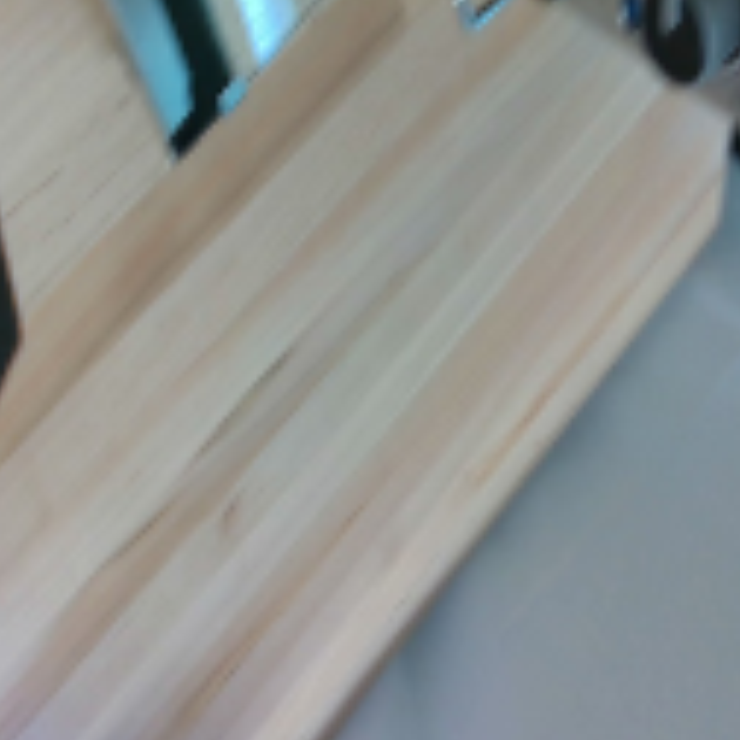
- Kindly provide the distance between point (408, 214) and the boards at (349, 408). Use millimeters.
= 97
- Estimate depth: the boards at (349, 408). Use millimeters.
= 441
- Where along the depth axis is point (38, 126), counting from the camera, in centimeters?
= 26.1
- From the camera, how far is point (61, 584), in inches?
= 14.1
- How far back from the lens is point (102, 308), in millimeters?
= 307
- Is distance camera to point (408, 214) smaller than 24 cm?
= no
